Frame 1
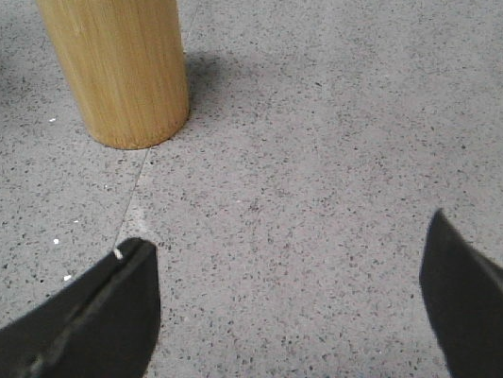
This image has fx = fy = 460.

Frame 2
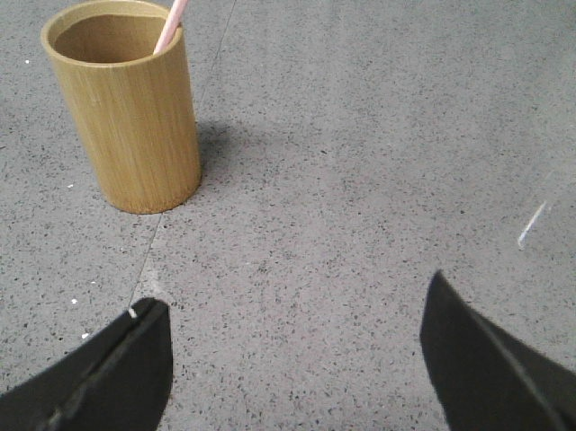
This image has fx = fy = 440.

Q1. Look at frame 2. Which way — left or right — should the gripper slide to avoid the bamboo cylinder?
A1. right

